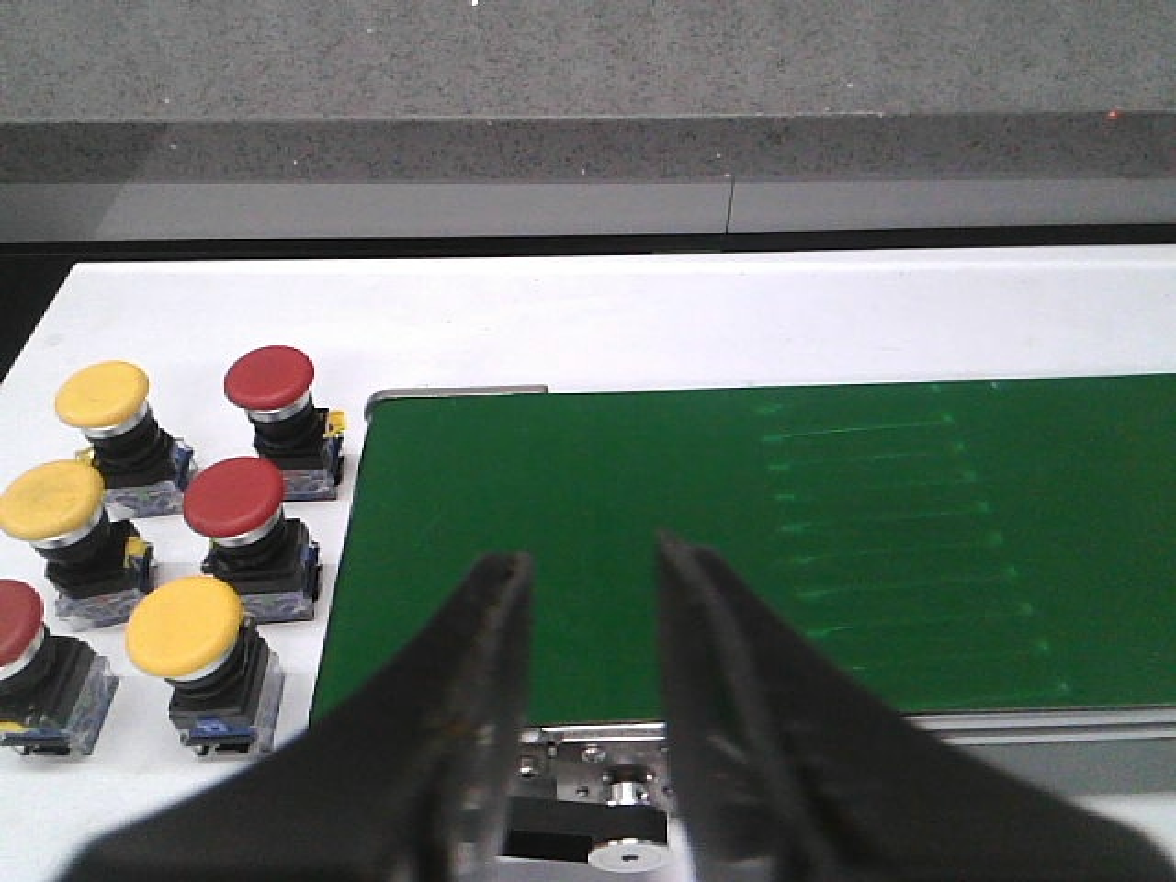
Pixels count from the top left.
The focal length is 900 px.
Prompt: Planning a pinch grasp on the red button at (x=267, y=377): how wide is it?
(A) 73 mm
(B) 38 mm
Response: (B) 38 mm

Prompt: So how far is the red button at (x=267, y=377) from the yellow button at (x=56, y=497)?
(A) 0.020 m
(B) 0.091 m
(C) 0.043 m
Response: (B) 0.091 m

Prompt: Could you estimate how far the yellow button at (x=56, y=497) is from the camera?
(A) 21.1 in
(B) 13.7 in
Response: (B) 13.7 in

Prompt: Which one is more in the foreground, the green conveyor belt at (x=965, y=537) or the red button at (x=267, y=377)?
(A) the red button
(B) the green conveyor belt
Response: (B) the green conveyor belt

